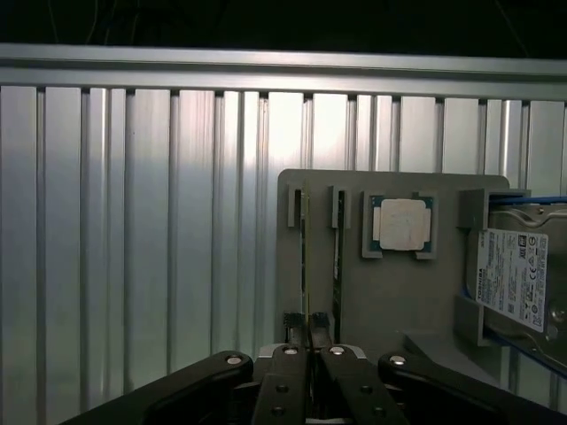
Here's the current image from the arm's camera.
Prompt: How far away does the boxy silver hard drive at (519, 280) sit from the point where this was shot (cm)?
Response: 23.6

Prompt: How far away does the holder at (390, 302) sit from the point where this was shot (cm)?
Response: 30.9

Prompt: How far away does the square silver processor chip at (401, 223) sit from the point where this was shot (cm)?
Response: 29.5

